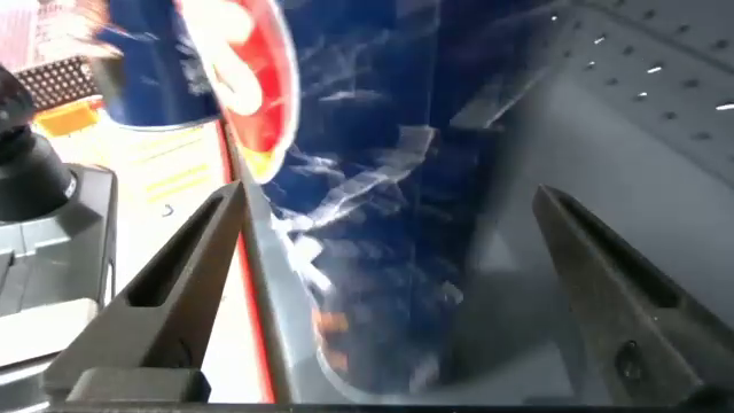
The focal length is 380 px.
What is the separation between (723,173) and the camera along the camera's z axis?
244mm

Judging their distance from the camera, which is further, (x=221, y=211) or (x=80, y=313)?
(x=80, y=313)

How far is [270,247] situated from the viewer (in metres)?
0.242

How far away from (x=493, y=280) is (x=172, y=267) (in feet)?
0.605

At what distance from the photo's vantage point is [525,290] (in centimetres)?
21.5

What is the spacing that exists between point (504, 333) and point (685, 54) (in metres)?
0.225

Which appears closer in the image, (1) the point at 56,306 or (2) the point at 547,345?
(2) the point at 547,345

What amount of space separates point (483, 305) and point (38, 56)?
0.707 metres

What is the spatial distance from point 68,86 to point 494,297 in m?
0.685

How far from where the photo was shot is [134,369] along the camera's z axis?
0.062 meters

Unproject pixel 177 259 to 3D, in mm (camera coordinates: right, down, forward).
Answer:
(-45, 13, 90)

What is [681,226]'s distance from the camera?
23.4 cm

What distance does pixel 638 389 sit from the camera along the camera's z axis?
0.076 m

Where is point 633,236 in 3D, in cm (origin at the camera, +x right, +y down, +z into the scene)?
(16.8, 2.0, 23.2)

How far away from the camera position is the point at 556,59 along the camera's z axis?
0.350 metres

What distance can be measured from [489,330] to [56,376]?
0.190 metres

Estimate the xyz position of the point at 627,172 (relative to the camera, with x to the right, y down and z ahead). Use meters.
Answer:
(0.191, -0.024, 0.270)

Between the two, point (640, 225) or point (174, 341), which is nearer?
point (174, 341)

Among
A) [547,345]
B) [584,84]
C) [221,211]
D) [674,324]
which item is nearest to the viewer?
[674,324]

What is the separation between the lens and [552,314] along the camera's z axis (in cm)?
20.3

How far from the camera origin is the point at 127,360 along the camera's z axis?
0.065m

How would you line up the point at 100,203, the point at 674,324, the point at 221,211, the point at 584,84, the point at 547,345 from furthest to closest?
the point at 100,203
the point at 584,84
the point at 547,345
the point at 221,211
the point at 674,324

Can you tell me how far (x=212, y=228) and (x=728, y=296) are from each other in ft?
0.861
